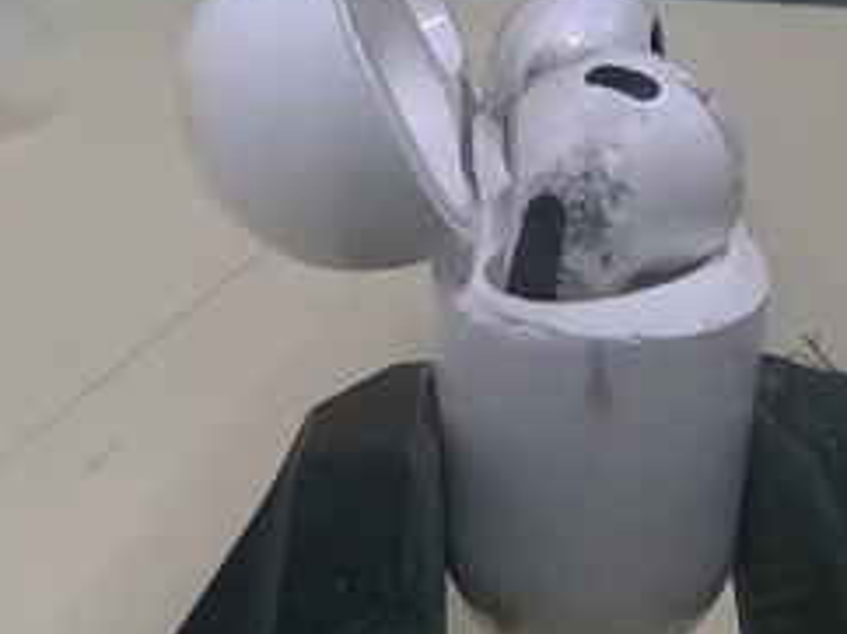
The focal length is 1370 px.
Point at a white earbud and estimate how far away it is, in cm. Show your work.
Location: (624, 152)
Opposite edges: (624, 50), (624, 292)
Apparent size = 292 − 50 = 242 px
Physical size ≈ 1.5 cm
Distance from the camera = focal length × physical size ÷ apparent size = 1370 × 1.5 ÷ 242 = 8.5 cm
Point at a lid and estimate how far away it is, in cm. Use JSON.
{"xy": [327, 92], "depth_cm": 7.8}
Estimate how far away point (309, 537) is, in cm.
7.4
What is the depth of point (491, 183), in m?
0.082
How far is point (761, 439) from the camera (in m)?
0.085
